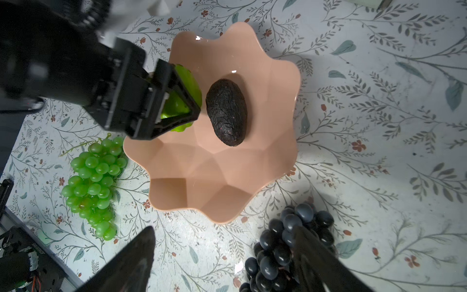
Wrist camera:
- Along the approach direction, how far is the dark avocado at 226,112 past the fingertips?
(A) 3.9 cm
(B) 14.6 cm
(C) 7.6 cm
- (B)
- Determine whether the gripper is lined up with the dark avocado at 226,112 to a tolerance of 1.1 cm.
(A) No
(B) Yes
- (A)
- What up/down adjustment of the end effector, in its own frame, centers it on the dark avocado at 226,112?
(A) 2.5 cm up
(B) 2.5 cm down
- (A)
